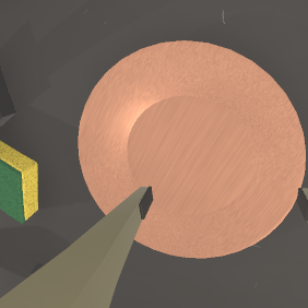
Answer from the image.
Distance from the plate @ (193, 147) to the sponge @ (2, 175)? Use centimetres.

18.9

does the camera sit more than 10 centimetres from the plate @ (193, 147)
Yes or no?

Yes.

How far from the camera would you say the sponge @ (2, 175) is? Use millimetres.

225

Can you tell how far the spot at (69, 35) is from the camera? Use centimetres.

18.9

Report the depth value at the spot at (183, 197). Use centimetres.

20.2

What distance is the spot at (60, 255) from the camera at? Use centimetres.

8.8

